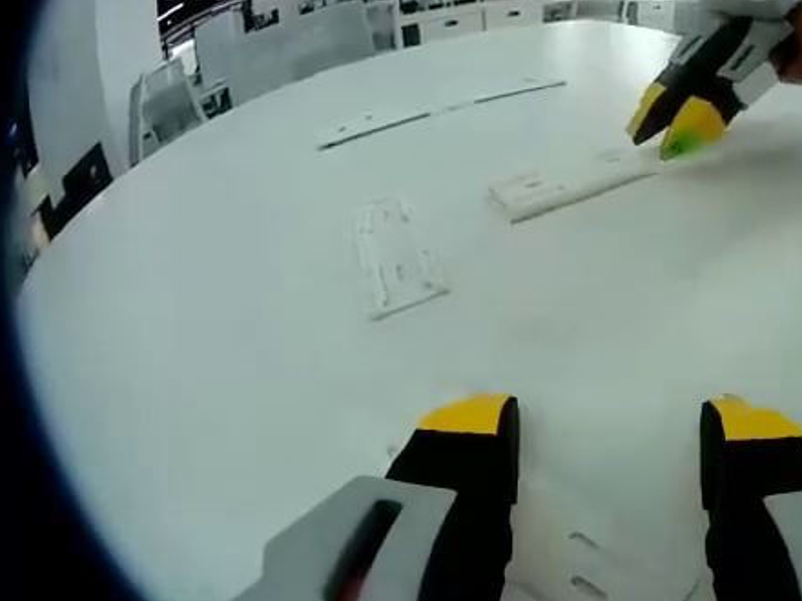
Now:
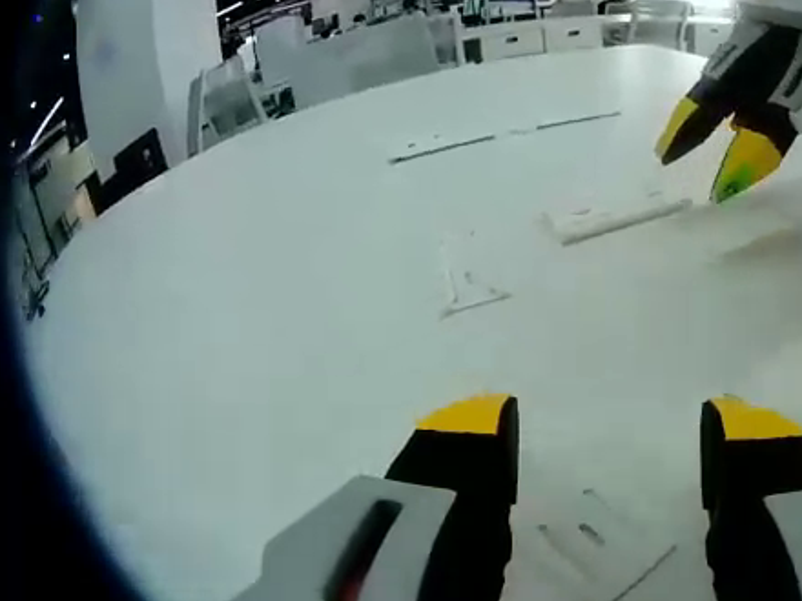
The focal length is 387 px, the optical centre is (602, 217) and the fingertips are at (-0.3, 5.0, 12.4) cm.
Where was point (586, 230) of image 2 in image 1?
[537, 205]
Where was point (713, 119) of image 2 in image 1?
[679, 100]
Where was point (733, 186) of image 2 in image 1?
[678, 146]
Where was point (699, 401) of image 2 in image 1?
[697, 401]
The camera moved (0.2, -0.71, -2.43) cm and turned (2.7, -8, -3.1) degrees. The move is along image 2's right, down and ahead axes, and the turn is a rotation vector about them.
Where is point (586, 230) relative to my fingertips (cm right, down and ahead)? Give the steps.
In image 1: (537, 205)
Lens distortion: small
With the camera's turn undone = (537, 205) rotated by (-2.7, 8, 3.1) degrees = (592, 221)
Shift in y = 221 − 230 = -9 px, too small to triangulate
Depth by eye ≈ 26.1 cm
Right of the camera = (x − centre x) × depth ÷ focal length = (586 − 602) × 26.1 ÷ 387 = -1.1 cm
Down from the camera = (y − centre y) × depth ÷ focal length = (230 − 217) × 26.1 ÷ 387 = 0.9 cm
Offset = (right, down, depth) − fingertips = (-1.1, 0.9, 26.1) − (-0.3, 5.0, 12.4) = (-0.8, -4.1, 13.7) cm
Between the fingers? no
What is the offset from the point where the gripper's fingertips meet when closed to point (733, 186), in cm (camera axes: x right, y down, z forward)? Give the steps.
In image 1: (678, 146)
Lens distortion: too large to triangulate
Depth by eye ≈ 21.2 cm
Right of the camera ≈ 7.5 cm
Down from the camera ≈ -1.8 cm
Offset = (right, down, depth) − fingertips = (7.5, -1.8, 21.2) − (-0.3, 5.0, 12.4) = (7.8, -6.8, 8.8) cm
Between the fingers? no
